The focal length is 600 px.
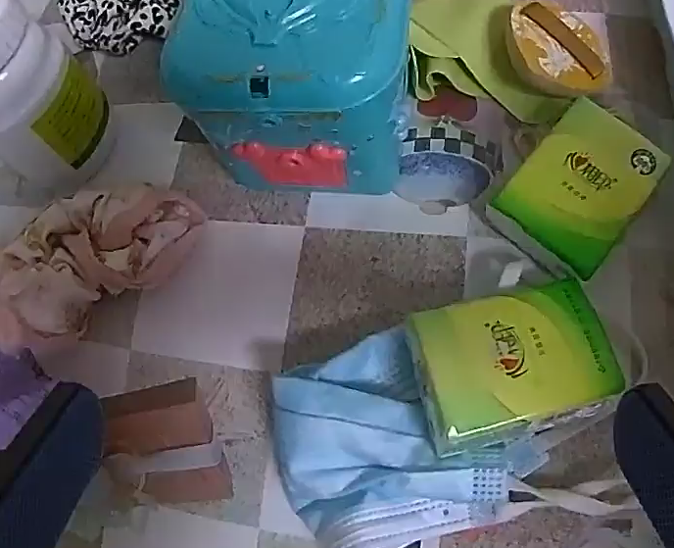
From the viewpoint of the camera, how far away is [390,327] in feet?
0.750

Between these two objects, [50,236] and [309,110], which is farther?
[50,236]

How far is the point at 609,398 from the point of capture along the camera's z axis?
18.0cm

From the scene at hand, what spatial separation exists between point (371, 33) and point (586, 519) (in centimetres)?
18.2

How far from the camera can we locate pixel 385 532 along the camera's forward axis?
0.189 metres

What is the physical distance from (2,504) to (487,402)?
5.60 inches

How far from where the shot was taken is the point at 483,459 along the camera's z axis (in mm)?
188

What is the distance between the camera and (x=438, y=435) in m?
0.179

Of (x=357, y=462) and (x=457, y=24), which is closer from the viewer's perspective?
(x=357, y=462)

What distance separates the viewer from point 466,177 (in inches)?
9.58

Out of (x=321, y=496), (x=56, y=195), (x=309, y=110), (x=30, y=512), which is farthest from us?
(x=56, y=195)

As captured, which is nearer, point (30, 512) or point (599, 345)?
point (30, 512)

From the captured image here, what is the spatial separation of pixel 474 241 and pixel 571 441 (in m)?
0.087

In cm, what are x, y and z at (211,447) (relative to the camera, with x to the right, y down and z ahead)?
(-4.9, 6.8, 22.5)

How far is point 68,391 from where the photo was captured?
9.4 centimetres

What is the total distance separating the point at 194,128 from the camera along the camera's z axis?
27.6 centimetres

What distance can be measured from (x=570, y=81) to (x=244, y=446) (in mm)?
197

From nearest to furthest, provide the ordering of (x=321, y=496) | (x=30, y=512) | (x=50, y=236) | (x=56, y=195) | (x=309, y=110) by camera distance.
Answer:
(x=30, y=512)
(x=309, y=110)
(x=321, y=496)
(x=50, y=236)
(x=56, y=195)

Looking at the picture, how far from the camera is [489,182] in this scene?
0.790 ft

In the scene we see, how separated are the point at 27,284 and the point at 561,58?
24.0 cm

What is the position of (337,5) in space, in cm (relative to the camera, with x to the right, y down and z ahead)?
(0.0, -8.4, 17.5)

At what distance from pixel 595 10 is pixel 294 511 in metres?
0.265

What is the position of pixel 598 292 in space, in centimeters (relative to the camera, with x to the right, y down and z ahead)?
(10.1, 0.9, 21.8)
